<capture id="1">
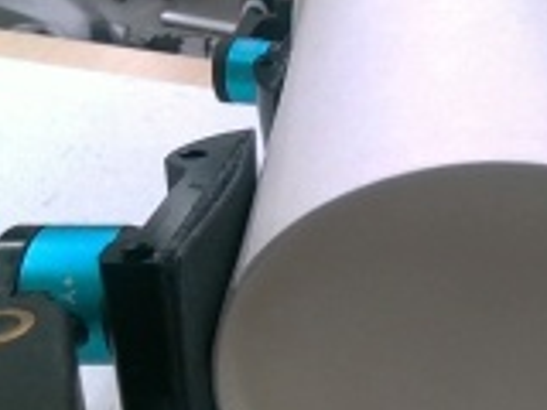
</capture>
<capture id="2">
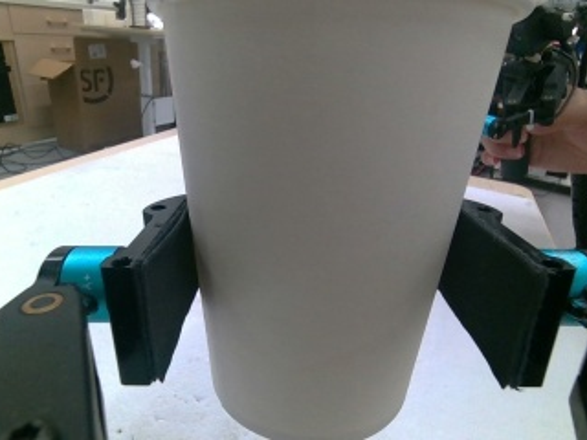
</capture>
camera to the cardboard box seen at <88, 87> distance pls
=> About 88.9 in.
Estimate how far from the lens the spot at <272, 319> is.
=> It's about 3.1 in away.
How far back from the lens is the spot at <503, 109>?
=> 11.5 in from the camera.
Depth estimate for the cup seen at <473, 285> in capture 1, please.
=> Estimated at 2.8 in.
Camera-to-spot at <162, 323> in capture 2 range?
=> It's 3.0 in away.
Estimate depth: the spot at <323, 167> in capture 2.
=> The spot at <323, 167> in capture 2 sits about 2.5 in away.
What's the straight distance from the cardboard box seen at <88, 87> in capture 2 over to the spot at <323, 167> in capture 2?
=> Somewhere around 102.8 in.
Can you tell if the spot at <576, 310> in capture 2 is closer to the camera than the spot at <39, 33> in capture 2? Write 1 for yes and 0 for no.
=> 1
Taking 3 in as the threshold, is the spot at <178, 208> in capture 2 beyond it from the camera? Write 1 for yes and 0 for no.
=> 1
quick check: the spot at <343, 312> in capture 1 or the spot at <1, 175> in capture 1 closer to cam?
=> The spot at <343, 312> in capture 1 is closest.
